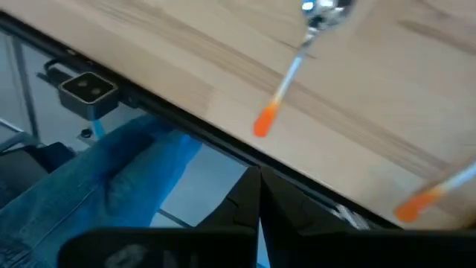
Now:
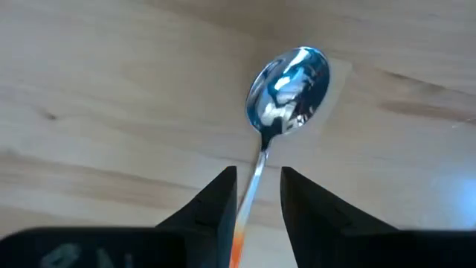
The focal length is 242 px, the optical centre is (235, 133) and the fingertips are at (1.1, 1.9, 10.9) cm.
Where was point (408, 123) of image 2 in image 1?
[416, 41]
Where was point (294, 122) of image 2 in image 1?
[335, 12]
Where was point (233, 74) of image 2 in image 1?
out of view
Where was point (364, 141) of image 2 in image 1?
[381, 49]
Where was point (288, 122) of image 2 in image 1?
[330, 11]
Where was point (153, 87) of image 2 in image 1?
out of view
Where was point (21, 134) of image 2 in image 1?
out of view
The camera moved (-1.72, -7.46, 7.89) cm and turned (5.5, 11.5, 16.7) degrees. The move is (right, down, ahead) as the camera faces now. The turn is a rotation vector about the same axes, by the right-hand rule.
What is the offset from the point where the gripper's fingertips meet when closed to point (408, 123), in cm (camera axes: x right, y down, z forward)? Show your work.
Same point in image 1: (416, 41)
Lens distortion: small
With the camera's turn undone = (416, 41) rotated by (-5.5, -11.5, -16.7) degrees = (320, 40)
Disparity in x = 320 - 408 = -88 px
Pixels from centre = 320 - 235 = 85 px
Depth = (focal length · move right - pixels from centre · move ahead) / disparity = (242 · (-1.72) - 85 · 7.89) / (-88) = (-416.24 - 670.65) / (-88) = -1086.89 / (-88) = 12.4 cm
Right of the camera ≈ 9.0 cm
Down from the camera ≈ -0.6 cm
Offset = (right, down, depth) - fingertips = (9.0, -0.6, 12.4) - (1.1, 1.9, 10.9) = (7.9, -2.5, 1.5) cm
Between the fingers? no
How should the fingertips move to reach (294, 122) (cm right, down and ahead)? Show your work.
Same point in image 1: (335, 12)
Lens distortion: small
With the camera's turn undone = (335, 12) rotated by (-5.5, -11.5, -16.7) degrees = (248, 30)
Disparity in y = 30 - 122 = -92 px
Pixels from centre = 30 - 133 = -103 px
Depth = (focal length · move down - pixels from centre · move ahead) / disparity = (242 · (-7.46) - (-103) · 7.89) / (-92) = (-1805.32 - (-812.67)) / (-92) = -992.65 / (-92) = 10.8 cm
Right of the camera = (x - centre x) · depth / focal length = (294 - 235) · 10.8 / 242 = 2.6 cm
Down from the camera = (y - centre y) · depth / focal length = (122 - 133) · 10.8 / 242 = -0.5 cm
Offset = (right, down, depth) - fingertips = (2.6, -0.5, 10.8) - (1.1, 1.9, 10.9) = (1.5, -2.4, -0.1) cm
Between the fingers? no
